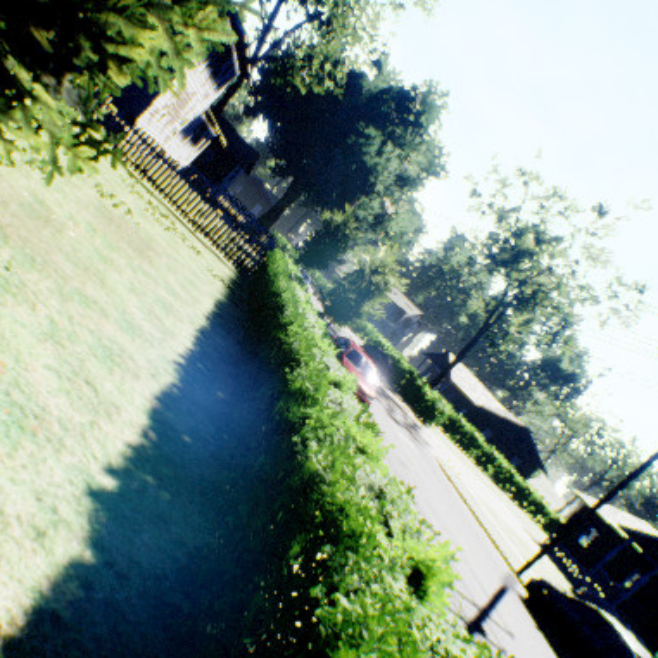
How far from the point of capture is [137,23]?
23.2 ft

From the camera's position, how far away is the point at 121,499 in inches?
190

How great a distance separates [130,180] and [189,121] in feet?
52.7

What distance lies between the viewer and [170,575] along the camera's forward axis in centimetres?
456

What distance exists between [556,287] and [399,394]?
15.9m

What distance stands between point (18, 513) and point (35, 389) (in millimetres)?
1631

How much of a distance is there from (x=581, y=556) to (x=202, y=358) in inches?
1554

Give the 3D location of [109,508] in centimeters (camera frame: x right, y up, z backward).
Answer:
(-189, -155, -459)

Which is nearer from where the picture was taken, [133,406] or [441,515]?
[133,406]

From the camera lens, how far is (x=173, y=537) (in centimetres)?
502

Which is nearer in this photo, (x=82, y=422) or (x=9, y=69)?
(x=82, y=422)

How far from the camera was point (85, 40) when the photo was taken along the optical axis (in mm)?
7099

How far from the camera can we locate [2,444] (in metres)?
4.11

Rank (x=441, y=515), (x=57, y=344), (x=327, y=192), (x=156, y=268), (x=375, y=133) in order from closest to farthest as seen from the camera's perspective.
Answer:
(x=57, y=344), (x=156, y=268), (x=441, y=515), (x=375, y=133), (x=327, y=192)

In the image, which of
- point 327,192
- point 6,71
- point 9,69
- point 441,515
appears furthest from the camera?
point 327,192

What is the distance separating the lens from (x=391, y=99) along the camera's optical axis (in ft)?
212

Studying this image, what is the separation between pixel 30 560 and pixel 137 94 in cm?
2721

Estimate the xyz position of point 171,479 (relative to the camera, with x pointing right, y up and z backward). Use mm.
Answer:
(-1713, -1627, -5825)

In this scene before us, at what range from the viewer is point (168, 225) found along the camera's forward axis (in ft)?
64.1

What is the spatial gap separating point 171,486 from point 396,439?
18.3 meters

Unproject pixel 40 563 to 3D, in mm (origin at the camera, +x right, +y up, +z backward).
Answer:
(-1947, -1583, -3547)

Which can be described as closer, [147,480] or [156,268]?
[147,480]

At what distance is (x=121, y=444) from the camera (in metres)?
5.54
